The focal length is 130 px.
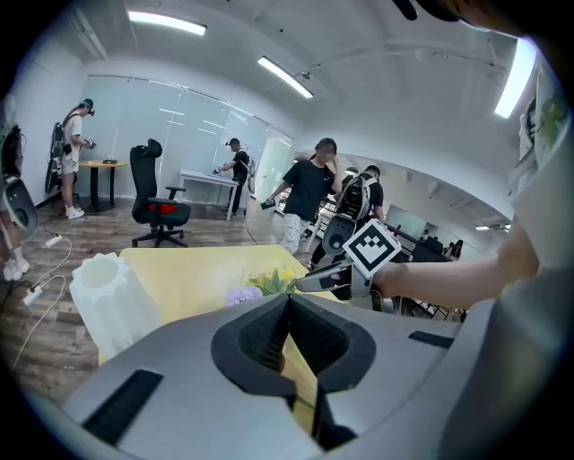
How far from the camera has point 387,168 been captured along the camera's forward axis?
300.8 centimetres

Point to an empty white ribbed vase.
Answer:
(113,301)

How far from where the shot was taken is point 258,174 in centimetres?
413.5

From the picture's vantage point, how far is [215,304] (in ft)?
0.920

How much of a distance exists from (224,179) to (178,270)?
2.693 m

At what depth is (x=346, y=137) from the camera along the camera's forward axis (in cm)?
305.4

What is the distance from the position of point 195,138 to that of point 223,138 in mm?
666

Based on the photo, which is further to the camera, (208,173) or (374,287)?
(208,173)

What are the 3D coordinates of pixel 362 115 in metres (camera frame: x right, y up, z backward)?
(1.923, 2.852, -2.640)

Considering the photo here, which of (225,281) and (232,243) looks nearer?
(225,281)

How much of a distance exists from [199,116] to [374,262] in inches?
152.10

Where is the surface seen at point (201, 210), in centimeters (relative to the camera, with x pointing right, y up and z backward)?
(-193.8, 35.6, -274.0)

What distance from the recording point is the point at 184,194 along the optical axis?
2.740 meters

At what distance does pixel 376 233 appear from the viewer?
0.610 feet

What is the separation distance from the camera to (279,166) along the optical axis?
4.356 metres

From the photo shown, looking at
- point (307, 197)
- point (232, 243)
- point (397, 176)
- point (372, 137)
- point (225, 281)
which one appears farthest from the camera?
point (397, 176)

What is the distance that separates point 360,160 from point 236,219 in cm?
339.9

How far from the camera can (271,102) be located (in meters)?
2.993
